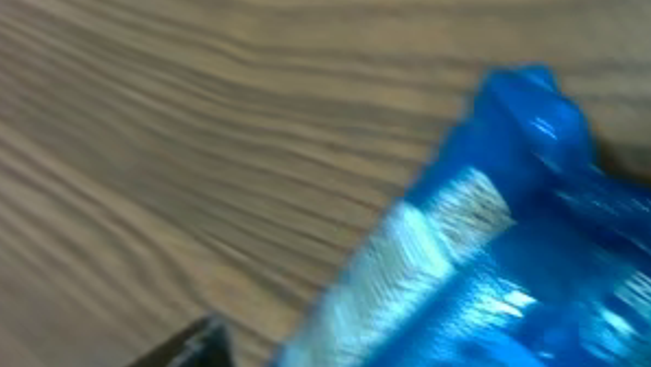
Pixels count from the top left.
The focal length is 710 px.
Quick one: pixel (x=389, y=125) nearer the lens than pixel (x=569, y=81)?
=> no
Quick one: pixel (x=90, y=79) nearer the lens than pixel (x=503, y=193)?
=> no
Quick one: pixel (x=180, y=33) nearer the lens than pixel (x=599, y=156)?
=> no
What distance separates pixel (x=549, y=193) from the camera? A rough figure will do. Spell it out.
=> one hundred fifteen millimetres
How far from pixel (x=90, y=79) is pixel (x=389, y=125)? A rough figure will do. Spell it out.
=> one hundred fifteen millimetres
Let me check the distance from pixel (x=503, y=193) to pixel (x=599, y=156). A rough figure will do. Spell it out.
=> twenty-seven millimetres
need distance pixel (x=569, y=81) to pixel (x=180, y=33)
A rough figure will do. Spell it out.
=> one hundred twenty millimetres
